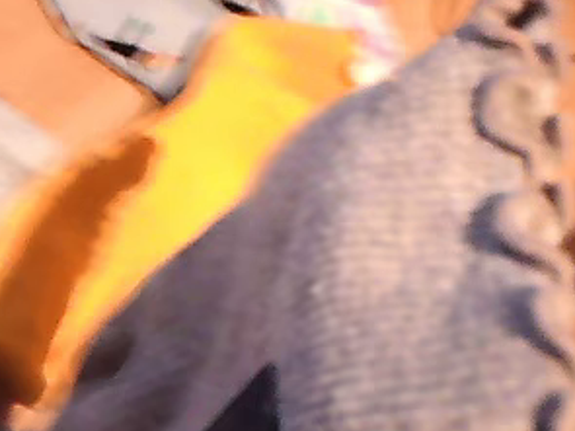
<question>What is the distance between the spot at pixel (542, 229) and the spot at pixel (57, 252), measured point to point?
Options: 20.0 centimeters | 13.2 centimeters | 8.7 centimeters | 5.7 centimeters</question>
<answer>20.0 centimeters</answer>
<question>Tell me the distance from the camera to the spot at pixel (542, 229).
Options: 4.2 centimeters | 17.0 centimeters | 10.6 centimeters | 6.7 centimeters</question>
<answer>10.6 centimeters</answer>
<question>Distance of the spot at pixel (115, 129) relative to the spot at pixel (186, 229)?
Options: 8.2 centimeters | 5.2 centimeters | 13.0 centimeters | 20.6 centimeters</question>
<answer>5.2 centimeters</answer>
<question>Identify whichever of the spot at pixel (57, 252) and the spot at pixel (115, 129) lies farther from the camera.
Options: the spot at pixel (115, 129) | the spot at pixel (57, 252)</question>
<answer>the spot at pixel (115, 129)</answer>
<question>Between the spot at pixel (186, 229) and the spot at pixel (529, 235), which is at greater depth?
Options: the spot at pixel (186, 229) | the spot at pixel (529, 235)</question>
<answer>the spot at pixel (186, 229)</answer>
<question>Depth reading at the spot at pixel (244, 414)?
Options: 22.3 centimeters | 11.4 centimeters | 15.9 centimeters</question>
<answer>11.4 centimeters</answer>
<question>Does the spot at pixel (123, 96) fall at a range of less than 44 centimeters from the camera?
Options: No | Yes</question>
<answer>Yes</answer>
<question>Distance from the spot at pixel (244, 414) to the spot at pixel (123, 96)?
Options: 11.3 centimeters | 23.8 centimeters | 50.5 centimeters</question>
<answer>23.8 centimeters</answer>
